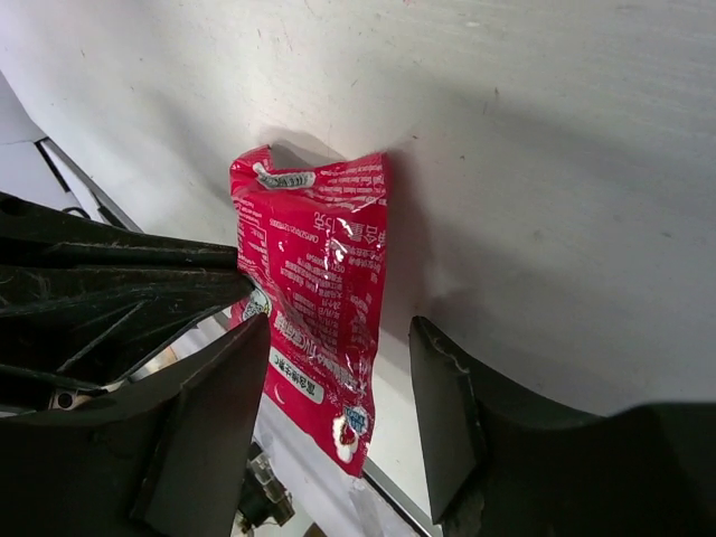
Depth ordering question: the spot at (79, 48) in front of the spot at (78, 338) relative to the camera?
[A] Yes [B] No
Answer: B
Depth ordering question: the spot at (680, 58) in front of the spot at (482, 236) relative to the camera?
[A] No [B] Yes
Answer: B
Depth ordering question: the spot at (410, 111) in front of the spot at (495, 350) relative to the camera?
[A] Yes [B] No
Answer: A
i need the depth for the spot at (347, 103)
[A] 0.025 m [B] 0.117 m [C] 0.053 m [D] 0.254 m
Answer: B
